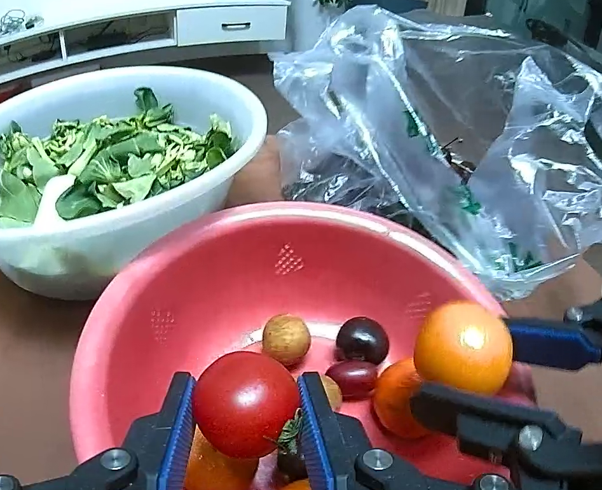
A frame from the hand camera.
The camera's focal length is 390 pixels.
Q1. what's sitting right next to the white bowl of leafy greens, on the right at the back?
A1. a clear plastic bag

Q2. If I'm looking through this camera, how far away is the pink bowl at (290, 258) (millimeters)? A rough figure will do. Digits only.
A2. 217

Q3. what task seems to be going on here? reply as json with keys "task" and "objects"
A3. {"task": "picking up or placing produce at a bowl with grippers", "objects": ["tomato", "orange fruit", "pink bowl"]}

Q4. Using depth, how far is the pink bowl at (290, 258) from the surface at (447, 78) (millimeters)? A rough figure will do. Digits only.
A4. 227

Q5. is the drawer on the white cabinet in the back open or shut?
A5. shut

Q6. How far away does the surface at (168, 112) sit from the point where this was shot (millimeters)? A rough figure will do. Digits only.
A6. 303

